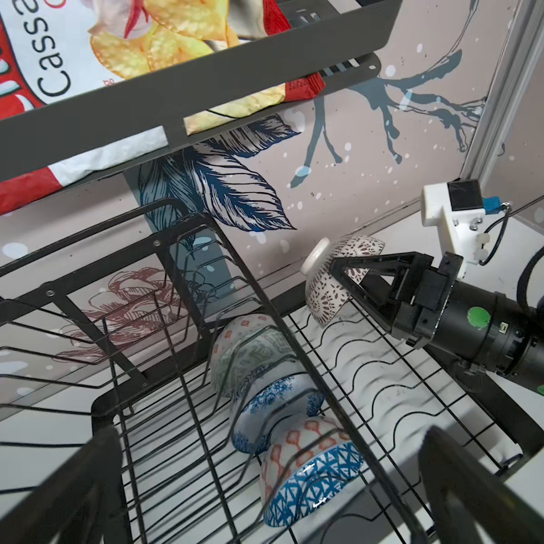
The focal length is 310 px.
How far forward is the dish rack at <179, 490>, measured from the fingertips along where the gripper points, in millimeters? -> ~146 millimeters.
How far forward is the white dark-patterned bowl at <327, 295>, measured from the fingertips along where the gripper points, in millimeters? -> ~219 millimeters.
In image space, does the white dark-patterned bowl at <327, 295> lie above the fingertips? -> Yes.
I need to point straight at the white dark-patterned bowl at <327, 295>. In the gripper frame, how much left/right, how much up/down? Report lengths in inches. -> 2.7 inches to the right; 3.5 inches down.
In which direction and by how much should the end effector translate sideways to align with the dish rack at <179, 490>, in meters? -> 0.098 meters to the left.
